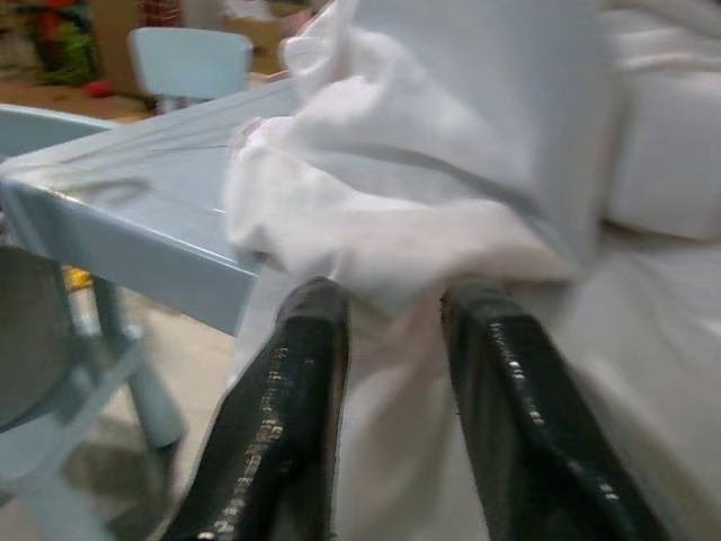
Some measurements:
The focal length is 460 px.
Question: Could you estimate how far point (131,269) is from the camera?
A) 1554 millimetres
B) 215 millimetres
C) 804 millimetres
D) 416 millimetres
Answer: B)

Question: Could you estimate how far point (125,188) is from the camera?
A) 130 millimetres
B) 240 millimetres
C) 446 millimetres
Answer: B)

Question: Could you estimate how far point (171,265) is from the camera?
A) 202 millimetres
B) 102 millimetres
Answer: A)

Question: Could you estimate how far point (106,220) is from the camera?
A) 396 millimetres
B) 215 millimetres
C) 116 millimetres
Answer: B)

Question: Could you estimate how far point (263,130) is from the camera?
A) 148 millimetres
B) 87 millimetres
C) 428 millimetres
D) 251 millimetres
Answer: D)

